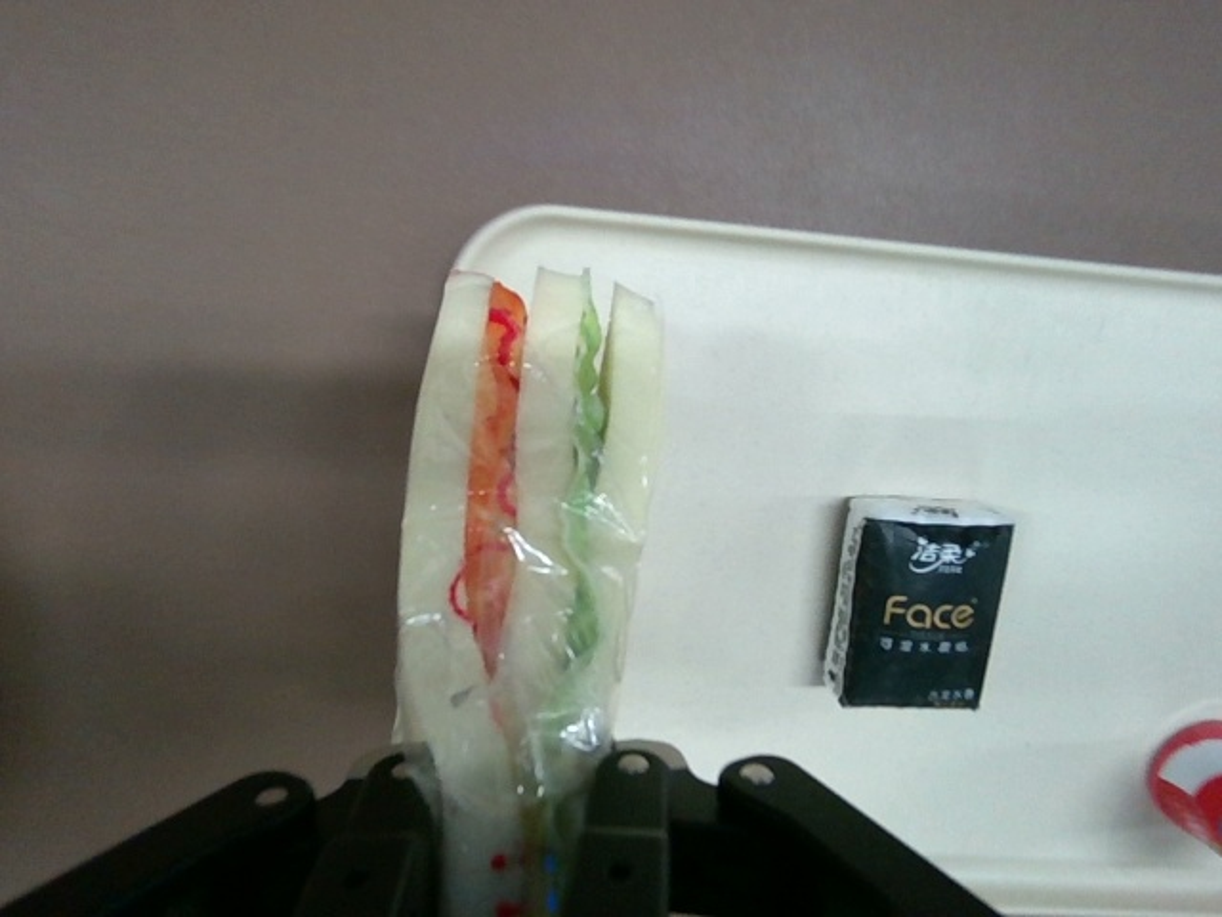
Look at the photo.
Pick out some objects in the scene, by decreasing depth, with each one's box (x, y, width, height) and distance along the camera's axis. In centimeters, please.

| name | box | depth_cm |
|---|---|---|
| white tray | [456, 206, 766, 711] | 27.1 |
| black tissue pack | [825, 497, 189, 212] | 26.7 |

